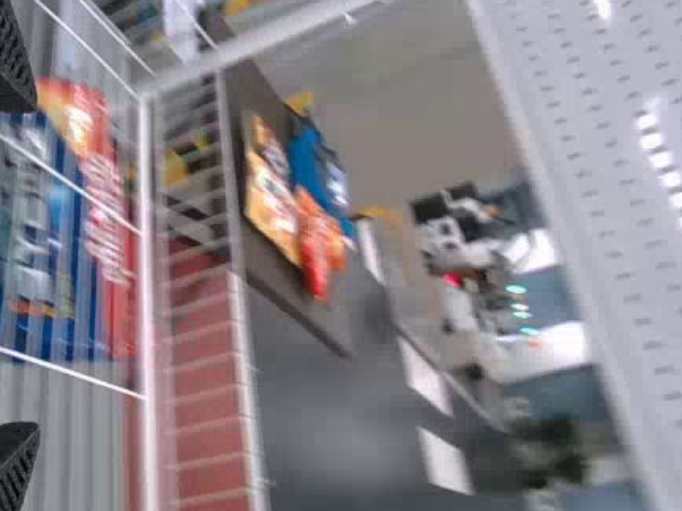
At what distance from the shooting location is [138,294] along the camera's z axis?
557mm

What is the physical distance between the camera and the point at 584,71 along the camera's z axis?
48.3cm

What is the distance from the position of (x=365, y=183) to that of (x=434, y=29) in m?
0.720

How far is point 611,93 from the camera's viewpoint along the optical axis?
1.537ft

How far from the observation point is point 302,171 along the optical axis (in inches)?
66.83

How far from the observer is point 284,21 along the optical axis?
62.0cm

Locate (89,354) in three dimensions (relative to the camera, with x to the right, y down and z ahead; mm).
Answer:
(-212, 83, 506)

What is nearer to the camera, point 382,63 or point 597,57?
point 597,57

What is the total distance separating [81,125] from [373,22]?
60.57 inches

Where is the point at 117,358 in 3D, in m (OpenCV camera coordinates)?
(-0.195, 0.090, 0.526)

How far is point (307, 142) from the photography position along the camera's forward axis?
178.2cm

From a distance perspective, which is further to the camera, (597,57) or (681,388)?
(597,57)

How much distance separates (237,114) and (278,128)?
1.044 ft

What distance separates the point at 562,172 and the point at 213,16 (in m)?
1.341

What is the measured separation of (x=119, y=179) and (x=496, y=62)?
36.1cm

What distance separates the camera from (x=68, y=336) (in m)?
0.497

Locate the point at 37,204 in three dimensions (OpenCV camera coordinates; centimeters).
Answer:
(-25.9, -4.4, 51.0)

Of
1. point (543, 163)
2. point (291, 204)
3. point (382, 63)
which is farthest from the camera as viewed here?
point (382, 63)

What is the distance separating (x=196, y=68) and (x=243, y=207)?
68.1cm

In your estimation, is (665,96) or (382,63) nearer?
(665,96)

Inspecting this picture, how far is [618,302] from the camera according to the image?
412mm

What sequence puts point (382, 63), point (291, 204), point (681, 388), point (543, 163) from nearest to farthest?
point (681, 388)
point (543, 163)
point (291, 204)
point (382, 63)

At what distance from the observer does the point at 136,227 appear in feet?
1.954
